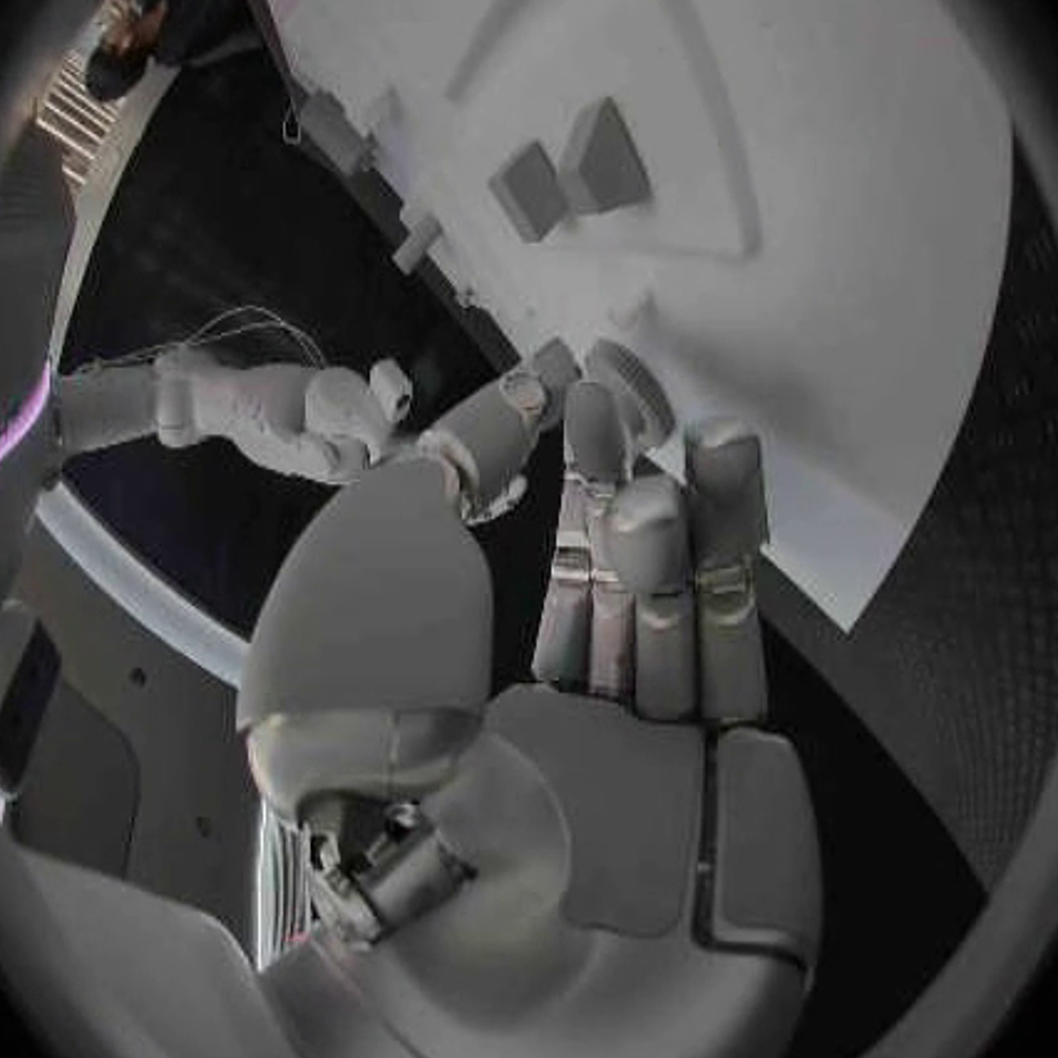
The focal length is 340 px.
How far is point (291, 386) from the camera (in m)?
0.338
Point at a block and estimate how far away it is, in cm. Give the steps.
Location: (525, 185)
Endpoints: (510, 157), (552, 227)
Span in the image = sqrt((552 - 510)**2 + (227 - 157)**2) = 82 px
Physical span ~ 2.2 cm
Depth = focal length * physical span / span in the image = 340 * 2.2 / 82 = 9.1 cm
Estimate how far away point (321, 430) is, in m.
0.337
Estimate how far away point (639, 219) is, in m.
0.075
